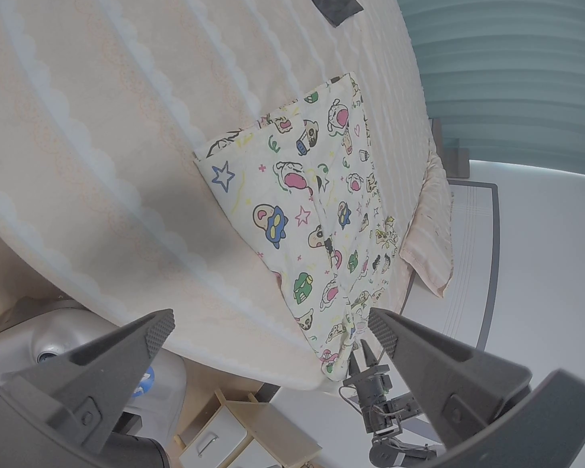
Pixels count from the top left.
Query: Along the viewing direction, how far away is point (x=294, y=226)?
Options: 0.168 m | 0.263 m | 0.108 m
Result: 0.263 m
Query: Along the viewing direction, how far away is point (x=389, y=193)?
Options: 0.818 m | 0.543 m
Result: 0.543 m
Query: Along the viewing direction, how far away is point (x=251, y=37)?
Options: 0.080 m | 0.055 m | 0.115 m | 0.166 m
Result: 0.166 m
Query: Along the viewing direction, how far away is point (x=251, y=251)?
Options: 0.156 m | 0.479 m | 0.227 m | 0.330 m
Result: 0.227 m
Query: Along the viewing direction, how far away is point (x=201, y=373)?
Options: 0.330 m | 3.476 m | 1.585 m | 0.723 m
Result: 0.723 m
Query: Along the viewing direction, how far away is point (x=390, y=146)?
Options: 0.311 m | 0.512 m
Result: 0.512 m
